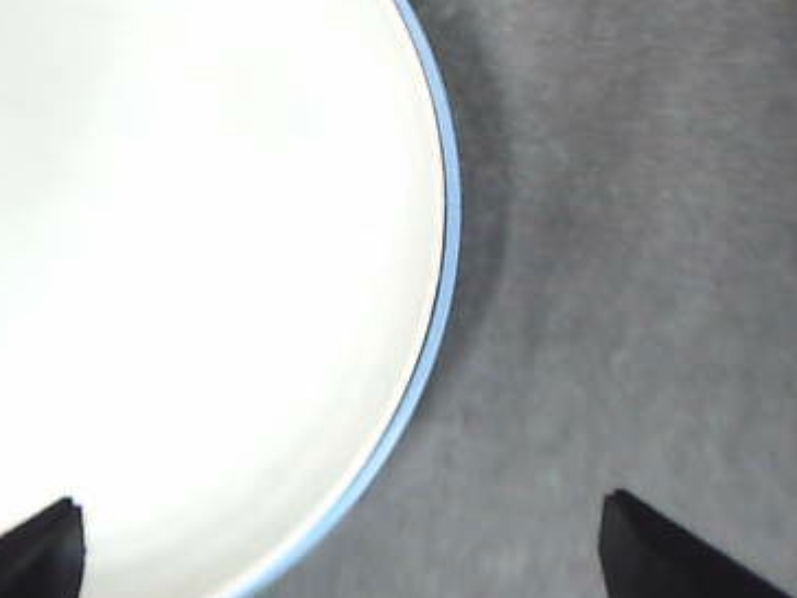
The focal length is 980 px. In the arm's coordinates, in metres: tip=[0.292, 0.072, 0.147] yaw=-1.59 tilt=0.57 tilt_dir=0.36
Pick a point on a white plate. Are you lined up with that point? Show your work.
White plate: pixel (44, 185)
Going straight down, the gripper lands at: (457, 490)
Error right in the image ~ -0.108 m
Error up in the image ~ 0.078 m
Image right, in the arm's axes = (cos(yaw), sin(yaw)) = (cos(-1.59), sin(-1.59)) = (-0.019, -1.000)
Image up, in the arm's axes = (-sin(yaw), cos(yaw)) = (1.000, -0.019)
Move = error right * image right + error up * image up = -0.108 * (-0.019, -1.000) + 0.078 * (1.000, -0.019) = (0.080, 0.107) m
Target = tip + move = (0.292, 0.072) + (0.080, 0.107) = (0.372, 0.179) m
Length of the move = sqrt(0.080**2 + 0.107**2) = 0.134 m
Lined up (within 0.02 m)? 0.134 >= 0.02, so no
